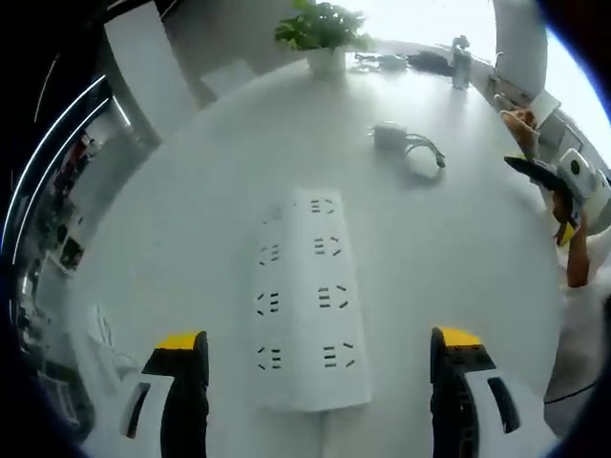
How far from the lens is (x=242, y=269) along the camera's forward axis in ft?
0.662

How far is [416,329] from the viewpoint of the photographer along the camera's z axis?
15.0 cm

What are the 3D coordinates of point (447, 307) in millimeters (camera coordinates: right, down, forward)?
(126, 66, 153)

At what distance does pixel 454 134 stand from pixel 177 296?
525 mm

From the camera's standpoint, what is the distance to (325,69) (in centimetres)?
54.1

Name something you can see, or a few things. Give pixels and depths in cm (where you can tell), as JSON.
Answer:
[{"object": "white charger", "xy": [389, 135], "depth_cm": 24.6}, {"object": "potted plant", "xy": [323, 36]}, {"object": "bottle", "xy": [463, 64]}, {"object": "white desk", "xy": [459, 239], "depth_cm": 18.4}, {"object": "white power strip", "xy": [306, 298], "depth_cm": 15.0}]

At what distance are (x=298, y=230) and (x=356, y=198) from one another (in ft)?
0.296

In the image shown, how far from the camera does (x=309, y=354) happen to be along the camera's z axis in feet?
0.431

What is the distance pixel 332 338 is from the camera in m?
0.137

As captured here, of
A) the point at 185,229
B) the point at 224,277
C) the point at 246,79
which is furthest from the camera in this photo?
the point at 246,79

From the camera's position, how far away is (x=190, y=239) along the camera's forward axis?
0.236 metres

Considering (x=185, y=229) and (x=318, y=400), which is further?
(x=185, y=229)

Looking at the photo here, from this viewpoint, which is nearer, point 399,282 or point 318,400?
point 318,400

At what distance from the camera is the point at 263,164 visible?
28.7 centimetres

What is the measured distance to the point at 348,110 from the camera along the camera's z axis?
0.359 metres

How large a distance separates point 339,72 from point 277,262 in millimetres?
747

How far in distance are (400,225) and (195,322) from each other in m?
0.248

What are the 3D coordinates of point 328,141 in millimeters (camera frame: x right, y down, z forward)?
(25, -157, 302)
